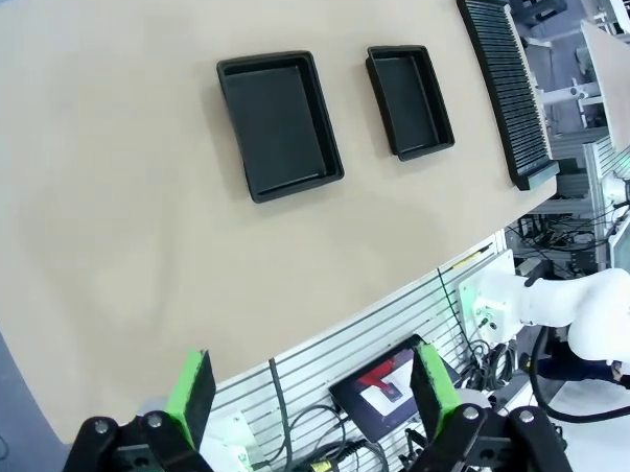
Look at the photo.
> Now find how far the point at (295, 366) is from the point at (44, 219). Report lengths in inches.
Best guess: 19.6 in.
> Now find how far the point at (182, 41) is from the point at (263, 306). Report lengths in inches.
Best guess: 14.8 in.
> Now find how far the point at (55, 348) is from the point at (299, 14). Report lengths in inches.
Best guess: 22.7 in.
> Need to know the nearer one: the point at (263, 306) or the point at (51, 457).
It looks like the point at (263, 306) is nearer.
